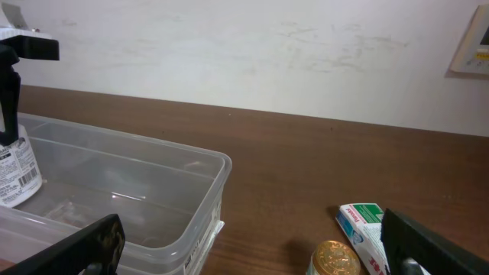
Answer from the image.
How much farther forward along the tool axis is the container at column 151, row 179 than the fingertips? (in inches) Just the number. 7.2
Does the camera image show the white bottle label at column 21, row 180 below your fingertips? no
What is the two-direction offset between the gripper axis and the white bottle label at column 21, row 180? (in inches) left by 10.8 and down by 4.1
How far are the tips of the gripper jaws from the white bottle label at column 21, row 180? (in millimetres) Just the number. 345
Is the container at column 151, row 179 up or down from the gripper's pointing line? down
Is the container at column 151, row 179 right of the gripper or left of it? left
